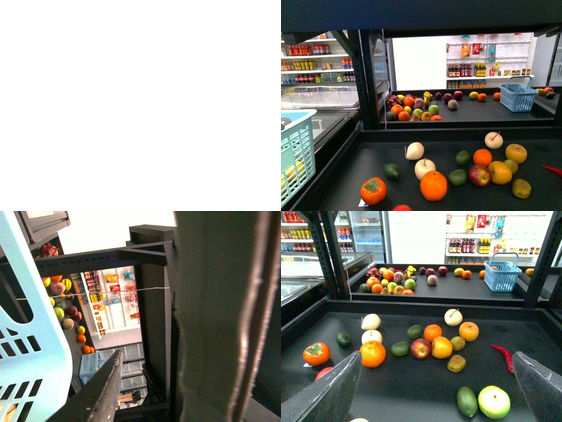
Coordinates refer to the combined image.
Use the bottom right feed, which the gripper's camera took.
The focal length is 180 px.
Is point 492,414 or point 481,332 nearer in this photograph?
point 492,414

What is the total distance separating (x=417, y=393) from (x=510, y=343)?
472mm

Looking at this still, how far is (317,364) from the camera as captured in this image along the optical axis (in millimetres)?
653

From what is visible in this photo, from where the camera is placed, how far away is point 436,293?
1211 millimetres

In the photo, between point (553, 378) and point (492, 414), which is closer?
point (553, 378)

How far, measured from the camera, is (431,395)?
555 millimetres

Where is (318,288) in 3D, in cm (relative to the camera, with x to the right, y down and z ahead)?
(-64.0, -19.1, 108.3)

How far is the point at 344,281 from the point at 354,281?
11.78 inches

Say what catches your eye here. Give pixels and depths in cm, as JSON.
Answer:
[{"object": "yellow-orange fruit", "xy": [442, 348], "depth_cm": 66.8}, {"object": "red chili", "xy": [507, 356], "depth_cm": 66.8}]

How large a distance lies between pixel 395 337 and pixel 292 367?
421mm

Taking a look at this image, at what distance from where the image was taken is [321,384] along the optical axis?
73 mm

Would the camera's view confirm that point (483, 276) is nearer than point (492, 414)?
No

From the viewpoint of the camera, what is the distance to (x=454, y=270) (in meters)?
1.64

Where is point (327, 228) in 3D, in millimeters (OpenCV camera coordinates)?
(-469, -454, 865)

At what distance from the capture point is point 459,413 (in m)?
0.50

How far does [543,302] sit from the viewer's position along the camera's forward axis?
3.199 ft

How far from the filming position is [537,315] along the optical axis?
0.89 m

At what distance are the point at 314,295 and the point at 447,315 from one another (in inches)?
31.83
